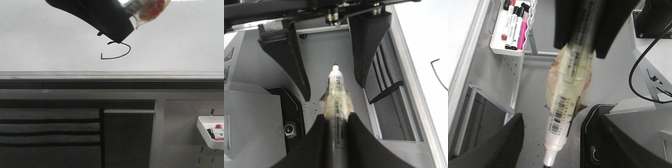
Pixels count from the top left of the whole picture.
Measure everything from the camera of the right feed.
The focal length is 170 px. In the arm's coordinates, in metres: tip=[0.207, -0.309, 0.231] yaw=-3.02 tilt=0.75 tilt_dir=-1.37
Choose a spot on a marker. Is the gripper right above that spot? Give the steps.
Marker: pixel (563, 118)
Going straight down, the gripper lands at: (559, 126)
Offset right in the picture ≈ 0.003 m
Offset up in the picture ≈ 0.002 m
Picture right, in the arm's axes = (cos(yaw), sin(yaw)) = (cos(-3.02), sin(-3.02)) = (-0.993, -0.121)
Picture up, in the arm's axes = (-sin(yaw), cos(yaw)) = (0.121, -0.993)
Move = offset right × picture right + offset up × picture up = 0.003 × (-0.993, -0.121) + 0.002 × (0.121, -0.993) = (-0.003, -0.002) m
New position = tip + move = (0.207, -0.309) + (-0.003, -0.002) = (0.204, -0.311) m
Distance to move = √((-0.003)² + (-0.002)²) = 0.004 m
Lined up (within 0.02 m)? 0.004 < 0.02, so yes
